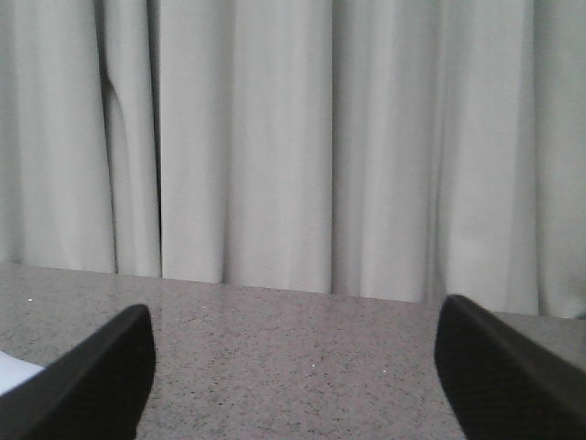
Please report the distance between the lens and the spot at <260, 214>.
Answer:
Around 69.1 centimetres
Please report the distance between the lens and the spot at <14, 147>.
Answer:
Around 72.3 centimetres
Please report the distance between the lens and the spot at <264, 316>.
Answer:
Around 58.2 centimetres
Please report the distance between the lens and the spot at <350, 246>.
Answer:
Around 67.7 centimetres
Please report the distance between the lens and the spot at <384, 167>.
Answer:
Around 63.1 centimetres
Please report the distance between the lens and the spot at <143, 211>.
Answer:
Around 68.8 centimetres
